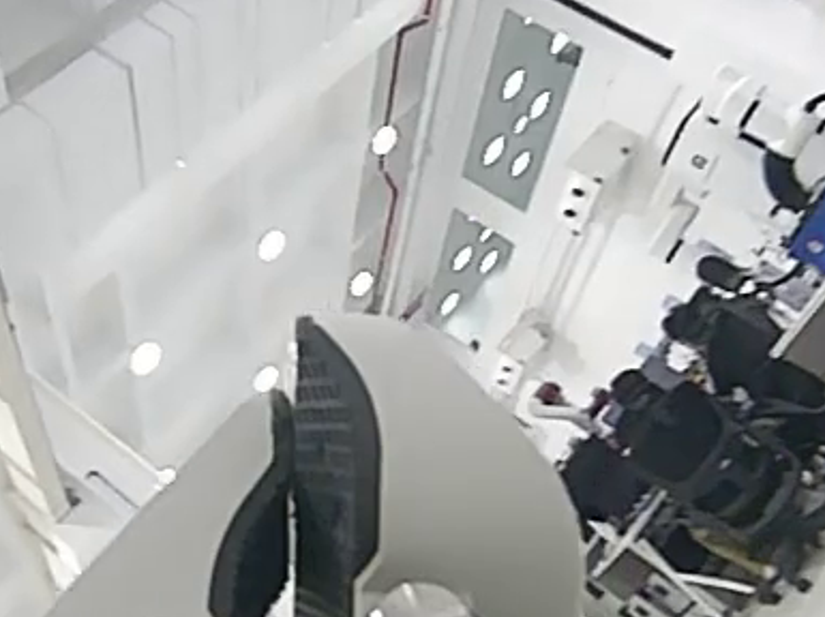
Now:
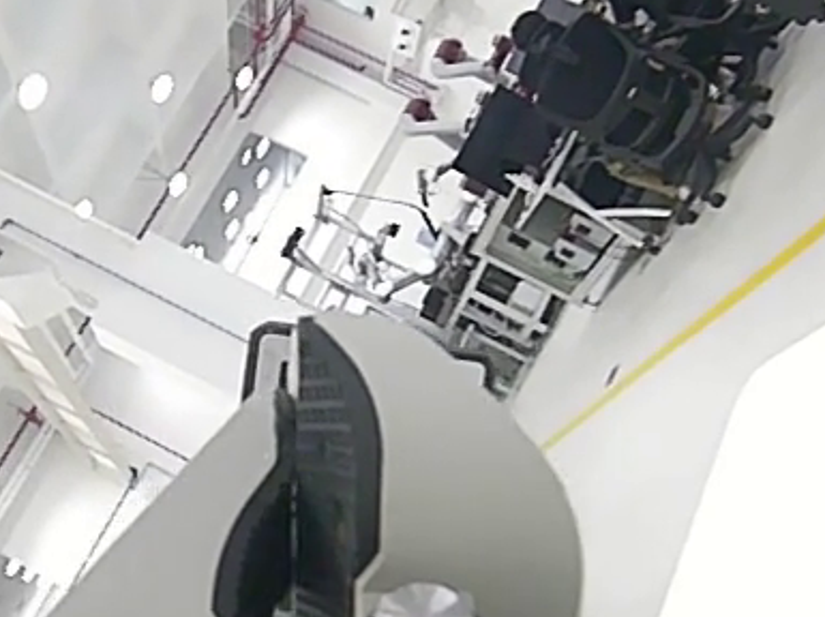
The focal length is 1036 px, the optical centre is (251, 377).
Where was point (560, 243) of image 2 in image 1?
[635, 599]
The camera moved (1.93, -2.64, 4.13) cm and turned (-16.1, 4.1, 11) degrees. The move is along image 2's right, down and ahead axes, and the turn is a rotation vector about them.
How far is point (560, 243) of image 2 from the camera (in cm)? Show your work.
In image 1: (635, 599)
Lens distortion: small
With the camera's turn undone = (635, 599) rotated by (16.1, -4.1, -11) degrees = (556, 237)
Disparity in y = 237 - 243 = -6 px, too small to triangulate
Depth by eye ≈ 552.1 cm
